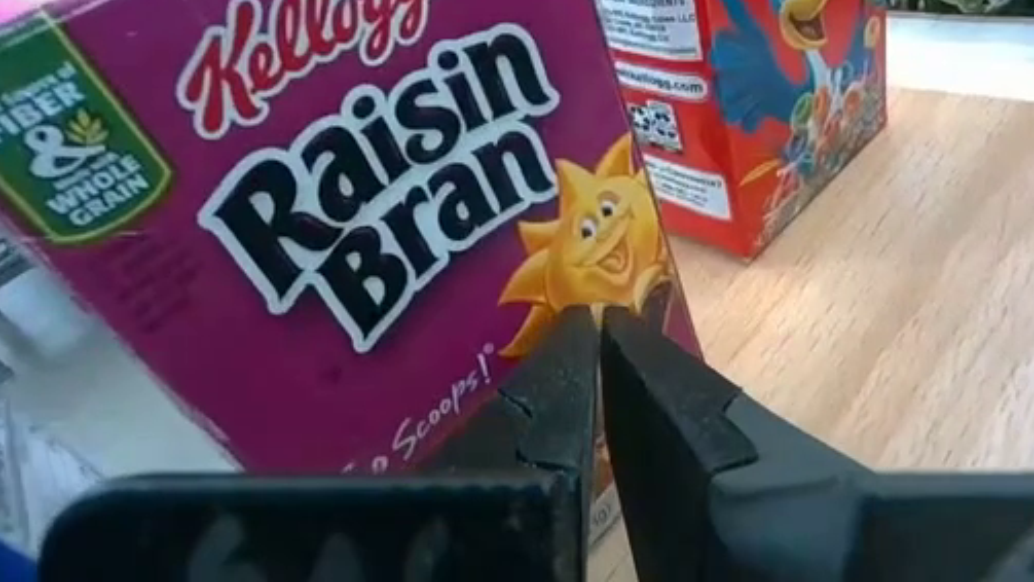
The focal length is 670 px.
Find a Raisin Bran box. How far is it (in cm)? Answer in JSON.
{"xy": [276, 107], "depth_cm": 6.7}
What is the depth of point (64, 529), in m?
0.036
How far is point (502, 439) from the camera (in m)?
0.064
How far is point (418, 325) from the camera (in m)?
0.086
